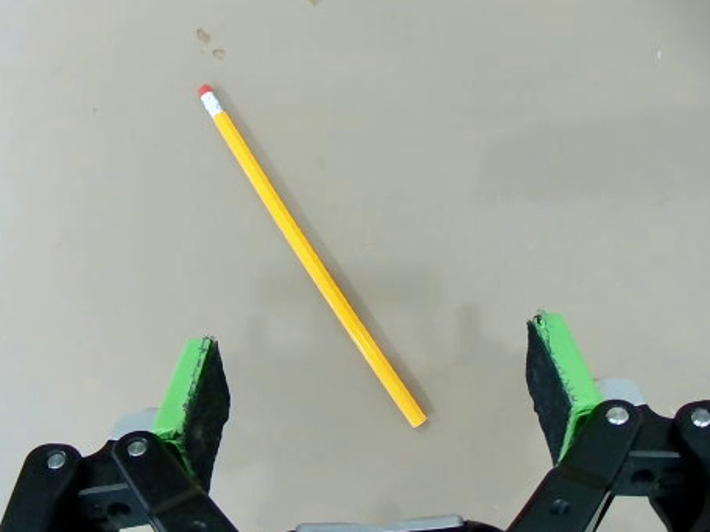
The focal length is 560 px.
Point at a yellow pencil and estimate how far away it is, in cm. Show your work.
Position in the image: (296, 240)
Opposite edges: (200, 90), (420, 425)
Apparent size = sqrt((420 - 200)**2 + (425 - 90)**2) = 401 px
True size ~ 18.5 cm
Depth = focal length * true size / apparent size = 560 * 18.5 / 401 = 25.8 cm
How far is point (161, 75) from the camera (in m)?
0.272
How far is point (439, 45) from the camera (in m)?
0.251
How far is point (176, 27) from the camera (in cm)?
27.4
